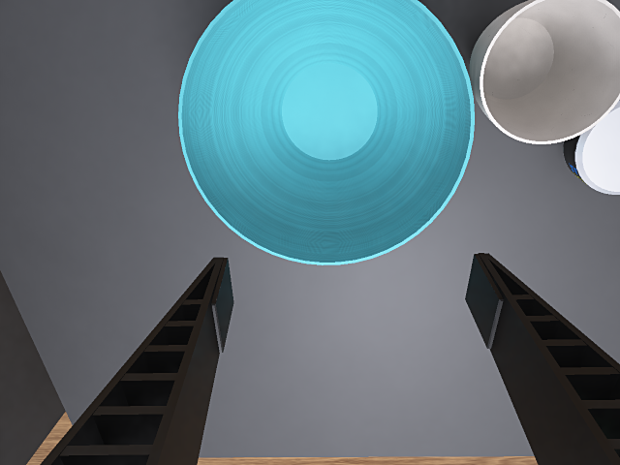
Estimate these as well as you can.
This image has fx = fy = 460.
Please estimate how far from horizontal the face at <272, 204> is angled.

54°

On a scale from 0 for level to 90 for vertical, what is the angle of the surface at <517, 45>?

0°

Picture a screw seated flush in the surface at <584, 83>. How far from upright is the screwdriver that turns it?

82°

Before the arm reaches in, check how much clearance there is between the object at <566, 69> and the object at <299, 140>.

0.4 cm

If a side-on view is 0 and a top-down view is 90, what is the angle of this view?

64°

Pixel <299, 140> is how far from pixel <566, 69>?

23.2 cm

